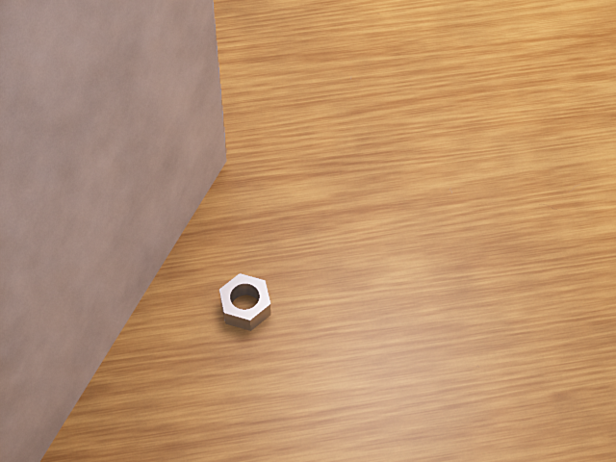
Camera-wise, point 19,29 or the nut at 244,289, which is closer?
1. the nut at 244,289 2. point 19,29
2.
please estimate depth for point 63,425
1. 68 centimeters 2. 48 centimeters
1.
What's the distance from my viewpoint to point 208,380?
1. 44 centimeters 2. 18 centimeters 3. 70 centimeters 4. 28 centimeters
3.
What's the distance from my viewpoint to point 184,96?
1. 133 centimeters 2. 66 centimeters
2.
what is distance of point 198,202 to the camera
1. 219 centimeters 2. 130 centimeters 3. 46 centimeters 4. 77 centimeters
4.
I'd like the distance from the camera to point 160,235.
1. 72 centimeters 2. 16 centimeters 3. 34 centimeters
1.
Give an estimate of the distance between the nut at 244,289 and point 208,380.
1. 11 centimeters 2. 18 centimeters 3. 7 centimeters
3.
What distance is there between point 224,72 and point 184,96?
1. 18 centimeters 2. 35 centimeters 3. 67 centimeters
1.
